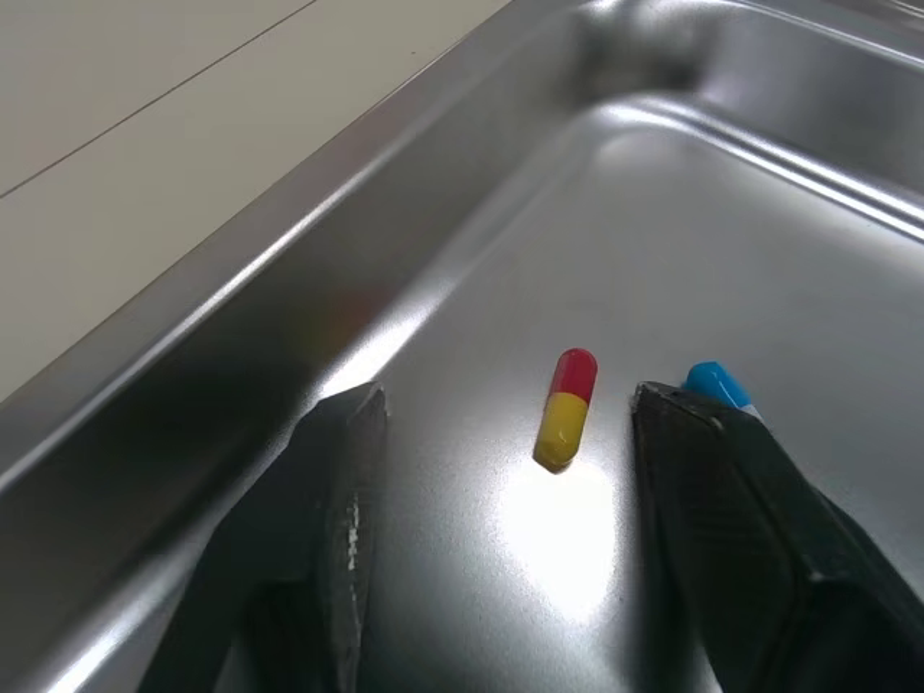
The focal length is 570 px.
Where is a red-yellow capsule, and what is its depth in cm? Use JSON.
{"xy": [575, 371], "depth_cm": 10.5}
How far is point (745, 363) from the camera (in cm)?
11.4
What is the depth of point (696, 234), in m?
0.132
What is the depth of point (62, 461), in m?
0.076
